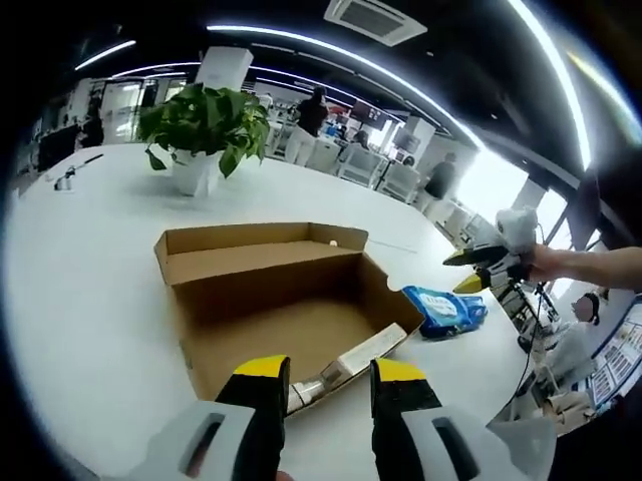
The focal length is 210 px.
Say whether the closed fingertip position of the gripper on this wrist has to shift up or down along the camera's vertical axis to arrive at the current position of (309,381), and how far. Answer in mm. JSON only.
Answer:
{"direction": "down", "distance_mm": 90}

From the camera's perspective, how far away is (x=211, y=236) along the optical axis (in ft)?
1.022

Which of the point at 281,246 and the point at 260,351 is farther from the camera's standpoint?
the point at 281,246

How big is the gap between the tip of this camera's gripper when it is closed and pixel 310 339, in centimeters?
17.1

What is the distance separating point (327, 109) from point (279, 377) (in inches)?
111.64

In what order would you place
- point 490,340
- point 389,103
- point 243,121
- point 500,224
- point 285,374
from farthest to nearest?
point 389,103 → point 490,340 → point 243,121 → point 500,224 → point 285,374

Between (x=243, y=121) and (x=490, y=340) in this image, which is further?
(x=490, y=340)

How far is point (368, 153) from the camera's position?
8.118ft

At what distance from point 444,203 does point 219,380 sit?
13.929 ft

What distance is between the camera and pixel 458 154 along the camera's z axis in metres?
4.158

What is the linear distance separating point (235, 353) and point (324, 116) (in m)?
2.748

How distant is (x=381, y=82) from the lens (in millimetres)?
3393

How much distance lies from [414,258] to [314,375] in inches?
20.57

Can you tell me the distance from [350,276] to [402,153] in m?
3.525

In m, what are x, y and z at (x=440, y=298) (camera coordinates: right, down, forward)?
(0.256, 0.087, 0.438)

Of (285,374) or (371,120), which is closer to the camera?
(285,374)

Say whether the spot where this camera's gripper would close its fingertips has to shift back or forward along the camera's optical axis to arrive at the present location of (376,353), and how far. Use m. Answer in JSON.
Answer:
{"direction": "forward", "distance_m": 0.105}

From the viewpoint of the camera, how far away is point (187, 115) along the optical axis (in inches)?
11.12

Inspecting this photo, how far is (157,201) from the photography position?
373 millimetres

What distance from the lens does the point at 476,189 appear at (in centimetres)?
381.0

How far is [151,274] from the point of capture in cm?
24.4

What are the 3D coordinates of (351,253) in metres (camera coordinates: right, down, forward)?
(0.033, -0.012, 0.334)

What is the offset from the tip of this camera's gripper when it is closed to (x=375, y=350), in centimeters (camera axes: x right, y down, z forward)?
(5.6, 5.7, 10.9)

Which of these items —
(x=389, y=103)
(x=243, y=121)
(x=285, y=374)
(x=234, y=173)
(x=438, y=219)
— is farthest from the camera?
(x=389, y=103)

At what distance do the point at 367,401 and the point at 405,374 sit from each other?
203 millimetres

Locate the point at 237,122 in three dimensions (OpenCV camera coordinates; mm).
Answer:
(-216, -319, 378)

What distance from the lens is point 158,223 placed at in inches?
12.81
